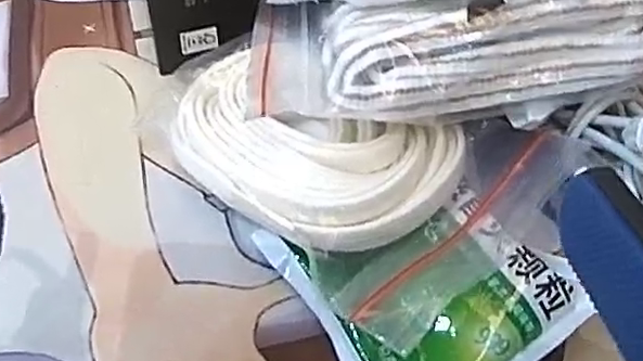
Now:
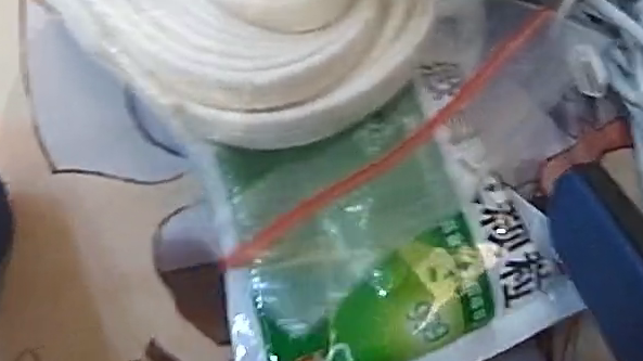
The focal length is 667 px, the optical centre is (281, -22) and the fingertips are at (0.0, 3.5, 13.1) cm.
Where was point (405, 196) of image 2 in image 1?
[456, 270]
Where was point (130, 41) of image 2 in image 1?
[252, 186]
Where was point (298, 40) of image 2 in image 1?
[370, 177]
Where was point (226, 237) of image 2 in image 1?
[321, 316]
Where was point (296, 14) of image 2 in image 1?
[366, 160]
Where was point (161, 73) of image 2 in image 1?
[277, 206]
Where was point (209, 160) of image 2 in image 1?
[301, 266]
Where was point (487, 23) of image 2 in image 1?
[502, 158]
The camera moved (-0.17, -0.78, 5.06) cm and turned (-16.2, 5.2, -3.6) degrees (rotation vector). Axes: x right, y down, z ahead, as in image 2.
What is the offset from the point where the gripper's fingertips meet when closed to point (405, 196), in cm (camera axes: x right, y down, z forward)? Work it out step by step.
In image 1: (456, 270)
Lens distortion: too large to triangulate
Depth ~ 10.9 cm
Right of the camera ~ 2.1 cm
Down from the camera ~ 3.7 cm
From the fingertips = (right, down, depth) - fingertips = (2.1, 3.7, 10.9) - (0.0, 3.5, 13.1) = (2.1, 0.2, -2.2) cm
Between the fingers? maybe
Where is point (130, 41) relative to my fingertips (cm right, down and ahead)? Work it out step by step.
In image 1: (252, 186)
Lens distortion: too large to triangulate
Depth ~ 11.3 cm
Right of the camera = (x - centre x) * depth / focal length = (130 - 281) * 11.3 / 667 = -2.6 cm
Down from the camera = (y - centre y) * depth / focal length = (41 - (-22)) * 11.3 / 667 = 1.1 cm
From the fingertips = (right, down, depth) - fingertips = (-2.6, 1.1, 11.3) - (0.0, 3.5, 13.1) = (-2.6, -2.4, -1.8) cm
Between the fingers? no
